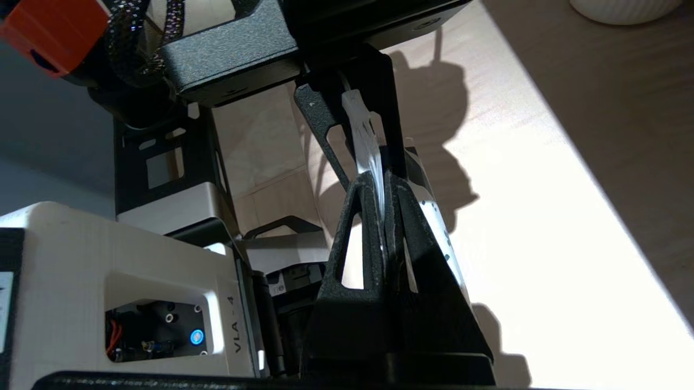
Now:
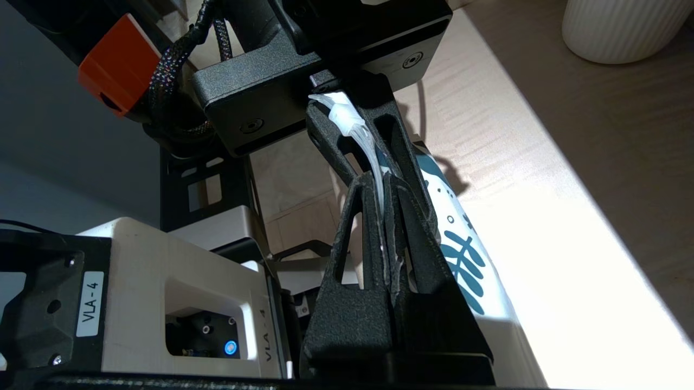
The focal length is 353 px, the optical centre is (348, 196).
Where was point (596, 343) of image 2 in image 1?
[595, 339]
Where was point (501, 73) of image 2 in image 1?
[495, 34]
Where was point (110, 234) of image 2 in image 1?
[24, 223]
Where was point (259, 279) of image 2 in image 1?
[227, 263]
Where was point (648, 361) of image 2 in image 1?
[651, 358]
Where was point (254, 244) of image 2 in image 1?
[221, 225]
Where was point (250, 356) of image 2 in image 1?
[217, 348]
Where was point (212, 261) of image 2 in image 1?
[170, 249]
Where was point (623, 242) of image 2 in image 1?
[627, 226]
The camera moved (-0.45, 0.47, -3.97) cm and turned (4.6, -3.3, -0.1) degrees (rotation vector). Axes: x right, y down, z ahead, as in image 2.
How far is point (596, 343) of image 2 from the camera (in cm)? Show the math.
Same point in image 1: (595, 339)
Lens distortion: small
Corrected for the turn = (595, 339) rotated by (-4.6, 3.3, 0.1) degrees = (637, 381)
Disparity in x = 637 - 596 = 41 px
Pixels from centre = 637 - 348 = 289 px
Depth = (focal length · move right - pixels from centre · move ahead) / disparity = (353 · (-0.45) - 289 · (-3.97)) / 41 = (-158.85 - (-1147.33)) / 41 = 988.48 / 41 = 24.1 cm
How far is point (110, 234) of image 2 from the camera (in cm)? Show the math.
Same point in image 1: (24, 223)
Lens distortion: small
Corrected for the turn = (24, 223) rotated by (-4.6, 3.3, 0.1) degrees = (57, 249)
Disparity in x = 57 - 110 = -53 px
Pixels from centre = 57 - 348 = -291 px
Depth = (focal length · move right - pixels from centre · move ahead) / disparity = (353 · (-0.45) - (-291) · (-3.97)) / (-53) = (-158.85 - 1155.27) / (-53) = -1314.12 / (-53) = 24.8 cm
